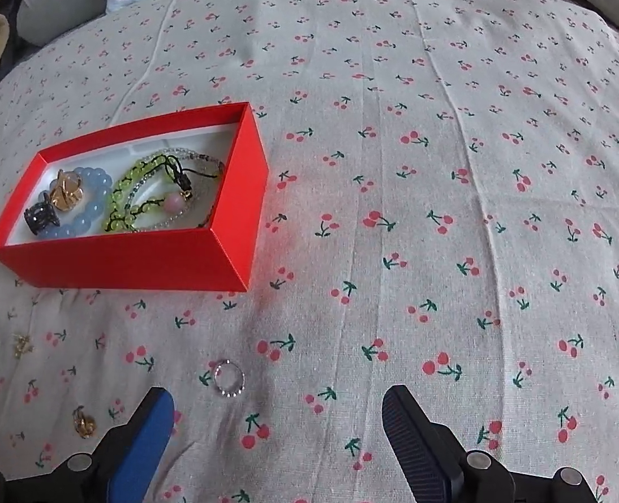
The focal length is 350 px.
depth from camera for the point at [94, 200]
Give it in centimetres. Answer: 18.1
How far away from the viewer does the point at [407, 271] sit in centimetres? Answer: 17.3
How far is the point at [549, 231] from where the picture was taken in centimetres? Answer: 17.6
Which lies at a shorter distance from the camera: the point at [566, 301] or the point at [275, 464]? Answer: point at [275, 464]
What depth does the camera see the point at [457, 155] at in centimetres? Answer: 21.3
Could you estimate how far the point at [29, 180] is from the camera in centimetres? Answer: 19.7
